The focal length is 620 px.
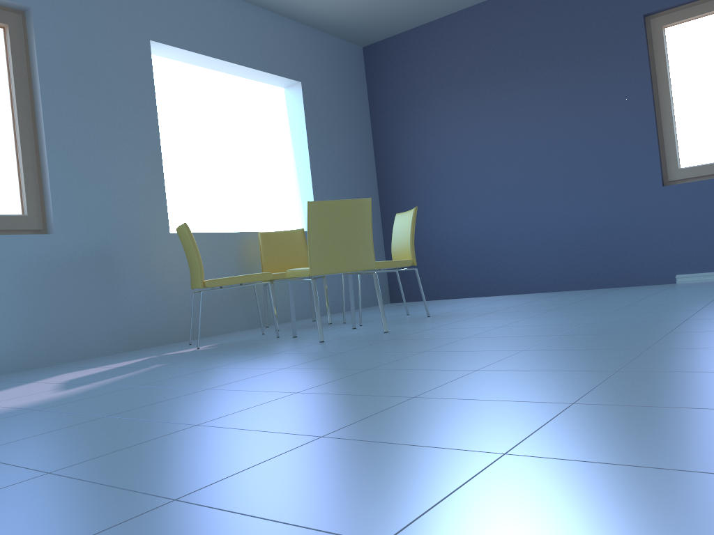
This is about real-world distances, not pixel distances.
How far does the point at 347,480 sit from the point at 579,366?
3.18ft

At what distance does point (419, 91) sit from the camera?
223 inches

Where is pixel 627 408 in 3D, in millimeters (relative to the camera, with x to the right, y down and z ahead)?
(524, 274, 1200)

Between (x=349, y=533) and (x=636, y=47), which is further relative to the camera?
(x=636, y=47)

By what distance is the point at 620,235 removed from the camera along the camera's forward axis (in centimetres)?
469

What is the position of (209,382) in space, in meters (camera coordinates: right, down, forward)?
(-0.50, 0.39, 2.12)

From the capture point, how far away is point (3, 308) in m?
3.15

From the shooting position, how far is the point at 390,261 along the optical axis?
3.81 meters

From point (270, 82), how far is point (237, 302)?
1931 mm

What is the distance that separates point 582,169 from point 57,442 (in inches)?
171

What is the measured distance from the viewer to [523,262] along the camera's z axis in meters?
5.15

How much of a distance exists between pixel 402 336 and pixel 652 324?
1.07 meters

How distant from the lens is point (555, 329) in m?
2.55

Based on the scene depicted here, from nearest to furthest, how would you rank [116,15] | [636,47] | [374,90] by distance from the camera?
[116,15], [636,47], [374,90]

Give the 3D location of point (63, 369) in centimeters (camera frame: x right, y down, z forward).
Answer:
(-146, 51, 308)

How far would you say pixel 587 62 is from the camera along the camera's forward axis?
15.6 ft

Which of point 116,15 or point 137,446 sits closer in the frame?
point 137,446

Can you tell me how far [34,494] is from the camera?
41.7 inches

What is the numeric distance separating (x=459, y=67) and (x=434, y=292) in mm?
2005

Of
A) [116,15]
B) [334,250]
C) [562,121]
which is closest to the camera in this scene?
[334,250]

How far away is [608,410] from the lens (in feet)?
3.93

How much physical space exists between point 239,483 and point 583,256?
4359mm
